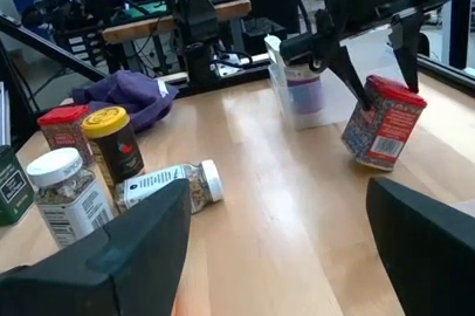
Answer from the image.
Horizontally, the tin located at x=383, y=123 is offset from the gripper to the right.
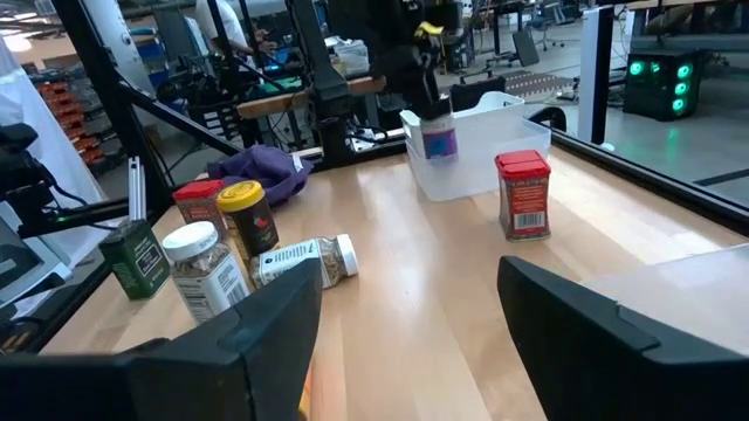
Horizontally, the jar located at x=439, y=139 is offset from the gripper to the right.
